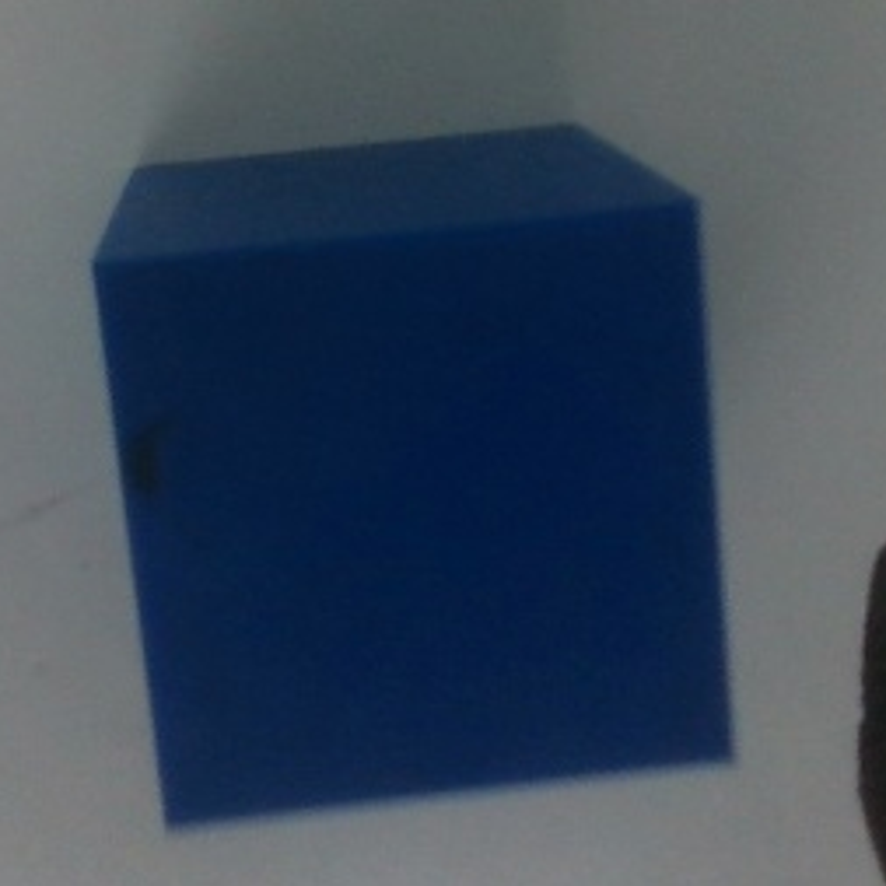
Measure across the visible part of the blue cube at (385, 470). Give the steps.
Physical size ~ 5.0 cm
Opposite edges: (124, 501), (711, 432)
Apparent size = sqrt((711 - 124)**2 + (501 - 432)**2) = 591 px
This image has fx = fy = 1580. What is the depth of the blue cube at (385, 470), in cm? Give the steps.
Depth = focal length * physical size / apparent size = 1580 * 5.0 / 591 = 13.4 cm
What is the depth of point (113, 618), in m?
0.19
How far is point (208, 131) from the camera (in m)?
0.17
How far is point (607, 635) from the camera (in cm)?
13.6
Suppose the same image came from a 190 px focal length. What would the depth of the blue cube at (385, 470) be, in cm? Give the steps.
Depth = focal length * physical size / apparent size = 190 * 5.0 / 591 = 1.6 cm
